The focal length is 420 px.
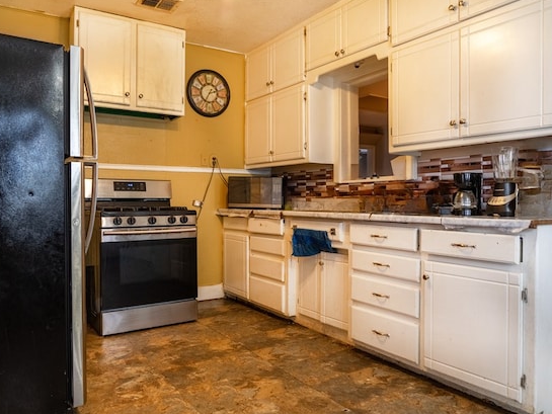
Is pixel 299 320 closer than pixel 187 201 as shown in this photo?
Yes

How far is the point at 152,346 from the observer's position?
2.88 m

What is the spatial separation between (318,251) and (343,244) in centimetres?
28

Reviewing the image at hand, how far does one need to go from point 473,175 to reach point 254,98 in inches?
96.3

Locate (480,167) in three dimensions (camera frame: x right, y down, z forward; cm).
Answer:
(128, -25, 265)

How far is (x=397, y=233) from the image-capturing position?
7.93 feet

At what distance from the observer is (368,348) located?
2639mm

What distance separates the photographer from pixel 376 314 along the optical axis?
255 cm

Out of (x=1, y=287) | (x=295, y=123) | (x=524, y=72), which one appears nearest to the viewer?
(x=1, y=287)

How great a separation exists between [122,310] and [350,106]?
2.50 metres

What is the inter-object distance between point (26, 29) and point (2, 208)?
2.39 meters

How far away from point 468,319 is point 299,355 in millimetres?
1089

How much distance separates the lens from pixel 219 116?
4.34m

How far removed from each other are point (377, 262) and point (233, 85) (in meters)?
2.68

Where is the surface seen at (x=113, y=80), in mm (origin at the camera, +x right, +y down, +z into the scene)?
(-1330, -1039, 3486)

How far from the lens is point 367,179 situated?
3432mm

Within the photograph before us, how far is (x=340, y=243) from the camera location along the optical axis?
286cm

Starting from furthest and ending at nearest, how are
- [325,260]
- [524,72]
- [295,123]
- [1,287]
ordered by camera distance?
[295,123], [325,260], [524,72], [1,287]

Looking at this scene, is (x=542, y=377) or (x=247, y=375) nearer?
(x=542, y=377)

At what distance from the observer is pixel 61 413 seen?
6.01ft

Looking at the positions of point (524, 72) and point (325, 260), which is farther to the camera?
point (325, 260)

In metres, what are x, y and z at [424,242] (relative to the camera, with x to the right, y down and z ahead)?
(0.80, 0.19, 2.27)

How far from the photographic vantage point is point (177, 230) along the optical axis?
3.40 metres
